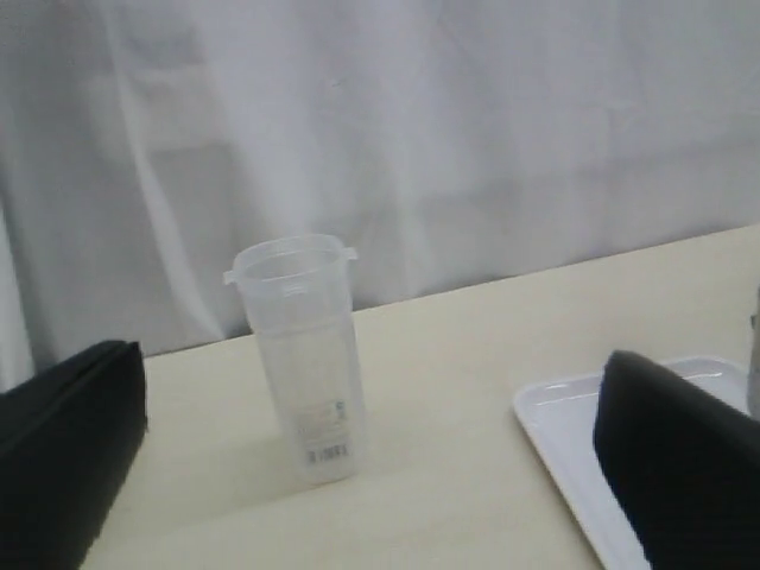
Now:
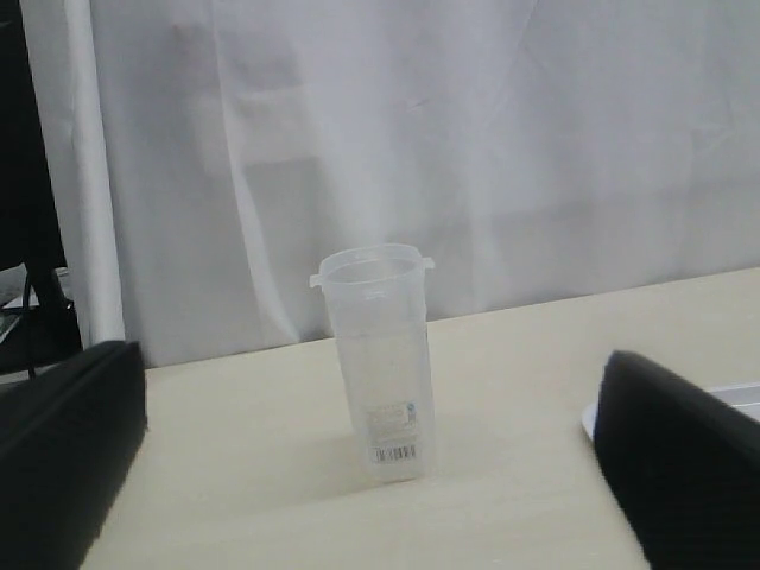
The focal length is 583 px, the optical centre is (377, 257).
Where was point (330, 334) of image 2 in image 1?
[253, 331]
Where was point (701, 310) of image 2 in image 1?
[621, 285]
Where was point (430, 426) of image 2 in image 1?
[361, 423]
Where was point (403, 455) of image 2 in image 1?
[334, 454]
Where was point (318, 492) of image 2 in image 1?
[245, 501]
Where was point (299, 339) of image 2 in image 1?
[224, 335]
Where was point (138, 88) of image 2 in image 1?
[21, 69]
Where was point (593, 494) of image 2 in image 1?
[526, 479]
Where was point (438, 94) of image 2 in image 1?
[357, 73]
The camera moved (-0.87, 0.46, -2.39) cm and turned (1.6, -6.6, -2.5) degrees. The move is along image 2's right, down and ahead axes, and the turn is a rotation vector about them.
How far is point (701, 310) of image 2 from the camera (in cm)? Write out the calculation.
Same point in image 1: (621, 285)
Lens distortion: small
With the camera's turn undone = (621, 285) rotated by (-1.6, 6.6, 2.5) degrees = (703, 316)
Parallax in y = 316 - 310 = 6 px, too small to triangulate
Depth ~ 63.9 cm
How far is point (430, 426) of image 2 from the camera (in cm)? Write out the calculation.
Same point in image 1: (361, 423)
Lens distortion: small
With the camera's turn undone = (361, 423) rotated by (-1.6, 6.6, 2.5) degrees = (421, 442)
Parallax in y = 442 - 426 = 16 px
Pixels from centre = 442 - 257 = 185 px
Depth = (focal length * move down - pixels from centre * move ahead) / parallax = (583 * 0.46 - 185 * (-2.39)) / 16 = (268.18 - (-442.15)) / 16 = 710.33 / 16 = 44.4 cm
